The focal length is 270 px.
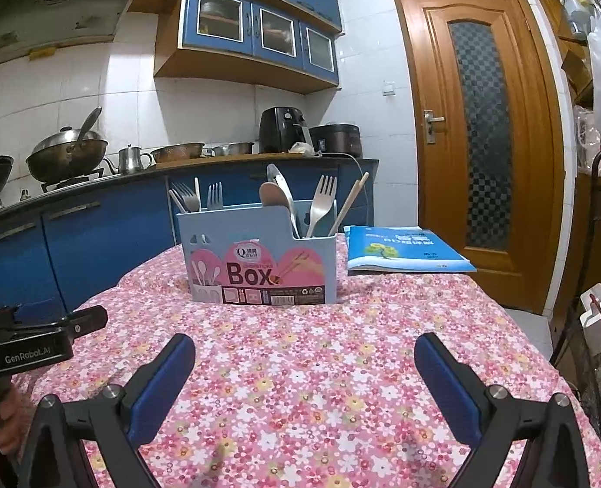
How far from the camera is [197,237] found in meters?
0.299

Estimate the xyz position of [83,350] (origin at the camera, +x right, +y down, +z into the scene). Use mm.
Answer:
(-236, 111, 201)

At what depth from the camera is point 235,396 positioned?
163 millimetres

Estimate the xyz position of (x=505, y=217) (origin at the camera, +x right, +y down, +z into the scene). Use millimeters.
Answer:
(1063, -157, 1086)

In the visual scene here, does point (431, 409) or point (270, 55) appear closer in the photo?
point (431, 409)

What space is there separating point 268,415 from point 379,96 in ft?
5.615

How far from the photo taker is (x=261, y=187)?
0.850ft

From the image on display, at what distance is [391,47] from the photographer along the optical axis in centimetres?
124.8

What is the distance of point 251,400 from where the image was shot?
0.524 feet

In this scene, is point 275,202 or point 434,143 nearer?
point 275,202

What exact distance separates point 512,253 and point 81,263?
70.30 inches

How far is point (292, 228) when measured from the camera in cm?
28.2

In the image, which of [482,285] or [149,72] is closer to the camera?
[149,72]

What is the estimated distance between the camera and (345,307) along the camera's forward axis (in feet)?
0.896

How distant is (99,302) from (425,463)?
0.437 metres

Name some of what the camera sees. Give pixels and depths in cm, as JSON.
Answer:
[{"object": "spoon", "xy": [269, 194], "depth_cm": 26.5}, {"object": "utensil box", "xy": [258, 256], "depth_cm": 28.5}, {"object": "booklet", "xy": [402, 253], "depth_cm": 41.4}, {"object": "door", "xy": [481, 130], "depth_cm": 104.6}, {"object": "forks", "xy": [322, 200], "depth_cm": 32.1}]

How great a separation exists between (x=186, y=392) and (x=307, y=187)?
1.048 metres

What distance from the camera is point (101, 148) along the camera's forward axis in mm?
662
